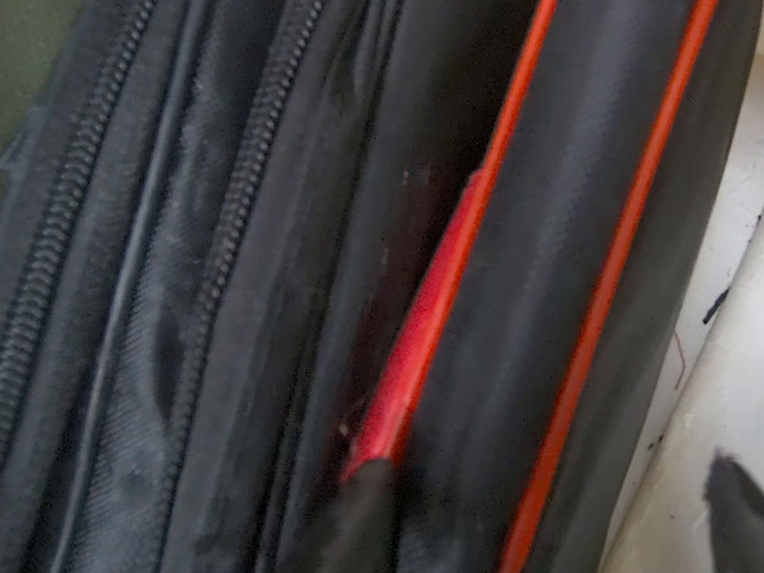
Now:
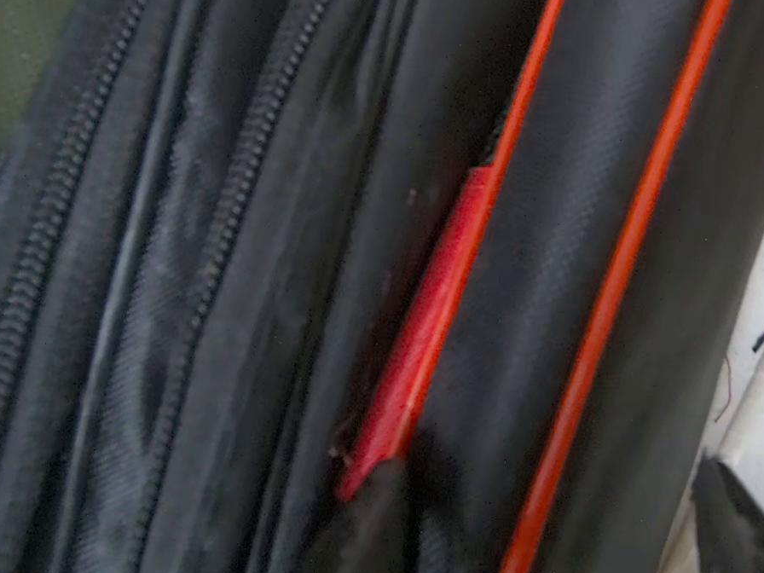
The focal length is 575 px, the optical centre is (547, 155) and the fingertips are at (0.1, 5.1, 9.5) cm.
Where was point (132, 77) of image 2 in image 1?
[146, 65]
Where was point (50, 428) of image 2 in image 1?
[70, 382]
